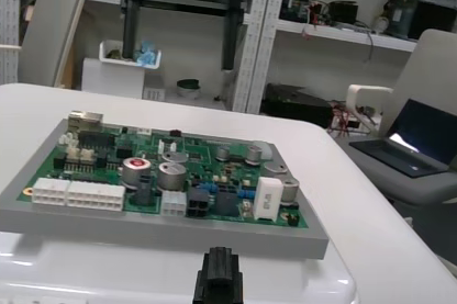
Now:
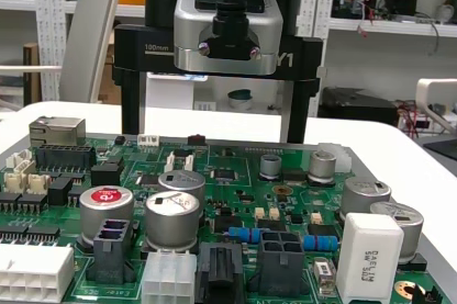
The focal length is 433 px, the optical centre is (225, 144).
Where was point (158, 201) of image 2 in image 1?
[165, 167]
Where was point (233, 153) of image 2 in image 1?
[199, 143]
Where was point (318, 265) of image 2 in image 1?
[244, 202]
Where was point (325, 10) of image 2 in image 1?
[274, 11]
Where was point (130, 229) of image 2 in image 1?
[151, 180]
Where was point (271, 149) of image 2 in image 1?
[223, 142]
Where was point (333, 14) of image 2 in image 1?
[281, 16]
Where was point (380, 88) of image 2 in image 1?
[319, 88]
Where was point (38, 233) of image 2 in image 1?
[98, 181]
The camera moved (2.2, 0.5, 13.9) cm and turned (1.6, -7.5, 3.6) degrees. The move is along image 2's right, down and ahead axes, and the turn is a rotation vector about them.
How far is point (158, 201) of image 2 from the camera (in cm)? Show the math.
Match in image 1: (165, 167)
Lens distortion: small
With the camera's turn undone = (165, 167) rotated by (-1.6, 7.5, -3.6) degrees = (224, 181)
Disparity in x = 224 - 158 = 66 px
Pixels from centre = 224 - 225 = -1 px
Depth = (focal length * move right - pixels from centre * move ahead) / disparity = (433 * 2.2 - (-1) * 13.9) / 66 = (952.6 - (-13.9)) / 66 = 966.5 / 66 = 14.6 cm
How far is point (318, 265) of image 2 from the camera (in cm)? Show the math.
Match in image 1: (244, 202)
Lens distortion: small
With the camera's turn undone = (244, 202) rotated by (-1.6, 7.5, -3.6) degrees = (306, 212)
Disparity in y = 212 - 265 = -53 px
Pixels from centre = 212 - 144 = 68 px
Depth = (focal length * move down - pixels from centre * move ahead) / disparity = (433 * 0.5 - 68 * 13.9) / (-53) = (216.5 - 945.2) / (-53) = -728.7 / (-53) = 13.7 cm
